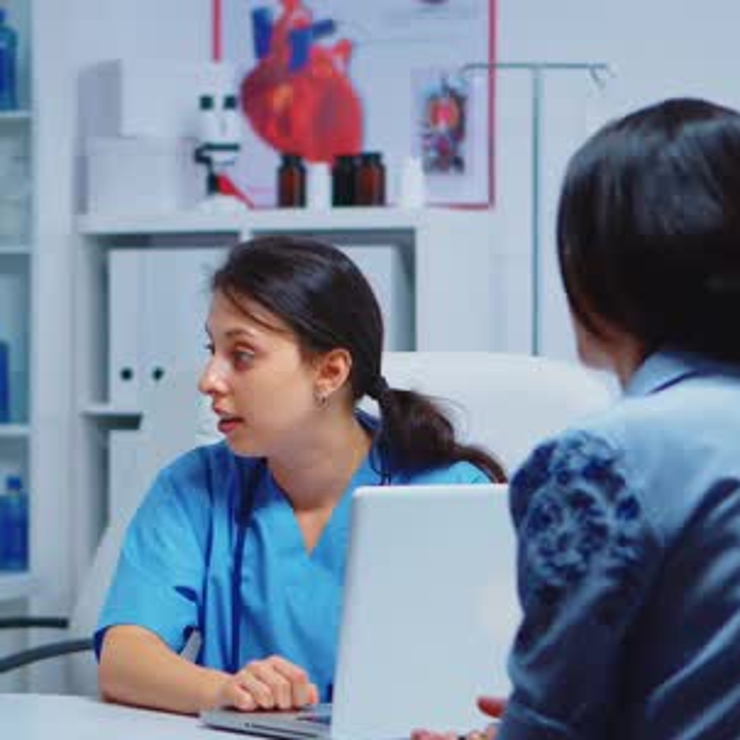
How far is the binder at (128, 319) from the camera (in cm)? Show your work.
Edges: (126, 248), (122, 410)
Actual size ≈ 40.2 cm
Apparent size = √((126 - 122)² + (410 - 248)²) = 162 px
Focal length ≈ 1990 px
Distance from the camera = focal length · actual size / apparent size = 1990 · 40.2 / 162 = 493.8 cm
